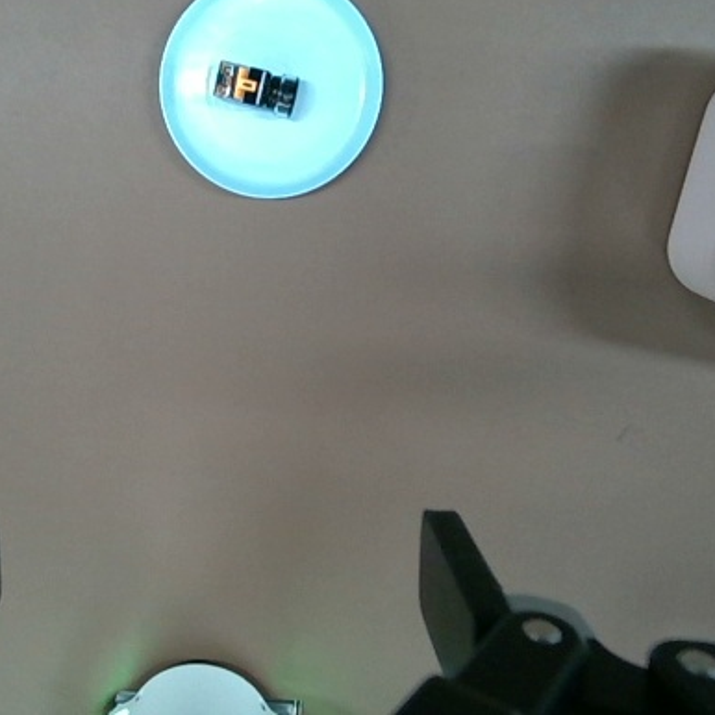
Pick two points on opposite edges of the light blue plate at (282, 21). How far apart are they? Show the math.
Actual size: about 18.6 cm
Opposite edges: (160, 84), (382, 84)
Size in pixels = 382 - 160 = 222 px
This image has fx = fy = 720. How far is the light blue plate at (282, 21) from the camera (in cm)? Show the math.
Depth = focal length * actual size / size in pixels = 720 * 18.6 / 222 = 60.3 cm
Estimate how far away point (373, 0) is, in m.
0.600
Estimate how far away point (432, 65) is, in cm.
60.7
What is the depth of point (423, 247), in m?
0.635
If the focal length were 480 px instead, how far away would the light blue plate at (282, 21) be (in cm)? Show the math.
Depth = focal length * actual size / size in pixels = 480 * 18.6 / 222 = 40.2 cm
